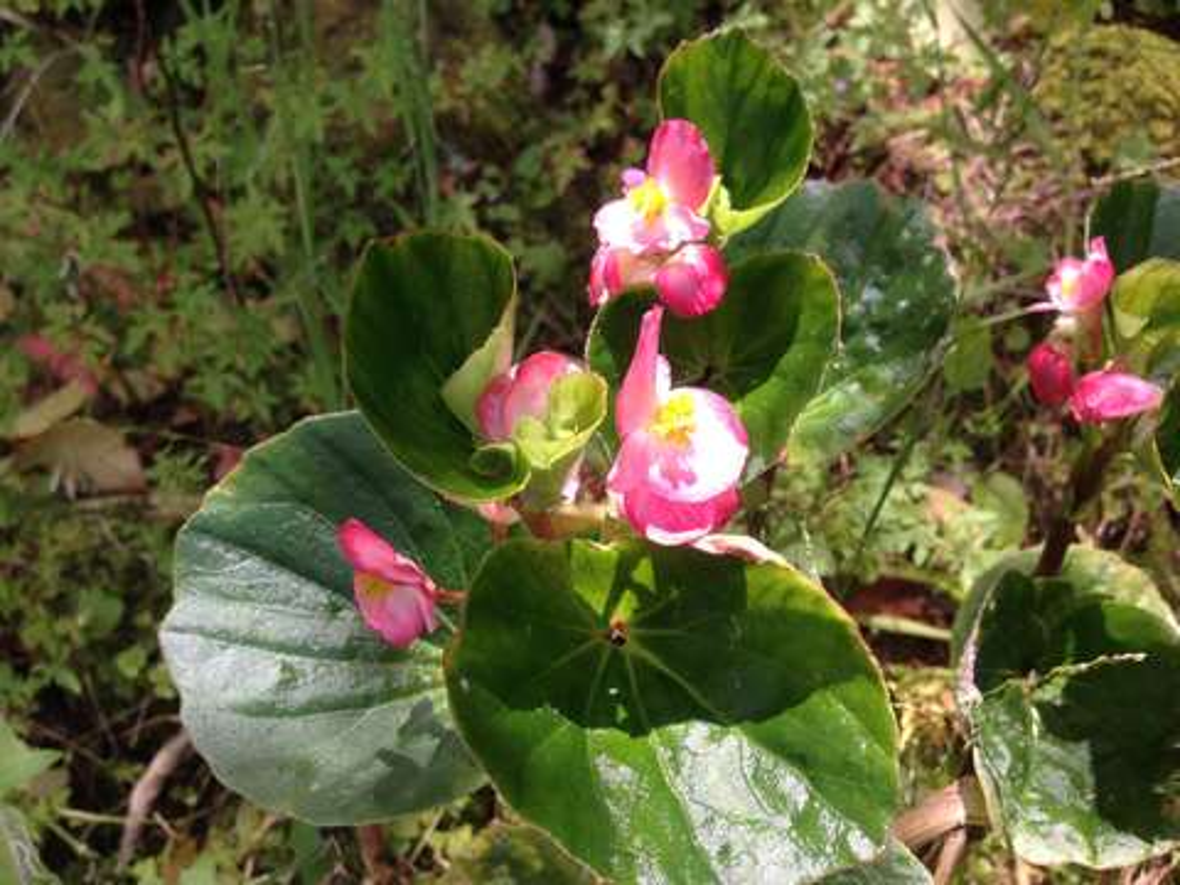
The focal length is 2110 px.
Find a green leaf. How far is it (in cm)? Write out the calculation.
Location: (310, 630)
Opposite edges: (296, 428), (335, 822)
Size in the image = sqrt((335 - 296)^2 + (822 - 428)^2) = 396 px
Real size ≈ 6.0 cm
Distance from the camera = focal length * real size / size in the image = 2110 * 6.0 / 396 = 32.0 cm
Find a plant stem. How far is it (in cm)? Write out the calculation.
Location: (1075, 502)
Opposite edges: (1038, 576), (1114, 433)
Size in the image = sqrt((1114 - 1038)^2 + (576 - 433)^2) = 162 px
Real size ≈ 2.6 cm
Distance from the camera = focal length * real size / size in the image = 2110 * 2.6 / 162 = 33.9 cm
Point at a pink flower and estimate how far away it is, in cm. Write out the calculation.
Location: (674, 451)
Opposite edges: (647, 313), (692, 539)
Size in the image = sqrt((692 - 647)^2 + (539 - 313)^2) = 230 px
Real size ≈ 3.1 cm
Distance from the camera = focal length * real size / size in the image = 2110 * 3.1 / 230 = 28.4 cm
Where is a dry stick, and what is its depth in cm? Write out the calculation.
Location: (200, 185)
Opposite edges: (161, 55), (237, 303)
Size in the image = sqrt((237 - 161)^2 + (303 - 55)^2) = 259 px
Real size ≈ 6.1 cm
Distance from the camera = focal length * real size / size in the image = 2110 * 6.1 / 259 = 49.7 cm
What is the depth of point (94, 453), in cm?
49.1
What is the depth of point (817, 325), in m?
0.30
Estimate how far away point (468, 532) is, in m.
0.33
